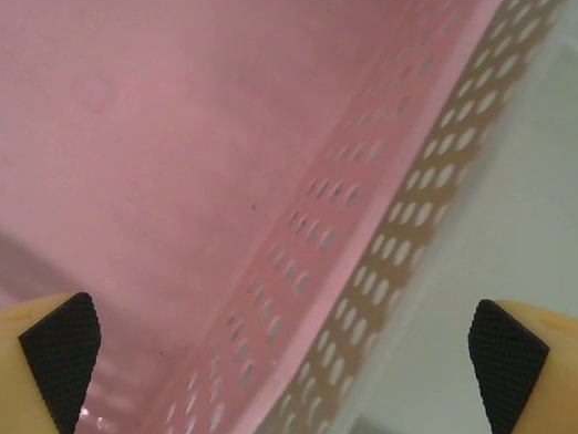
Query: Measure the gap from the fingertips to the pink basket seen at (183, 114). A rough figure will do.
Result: 12 centimetres
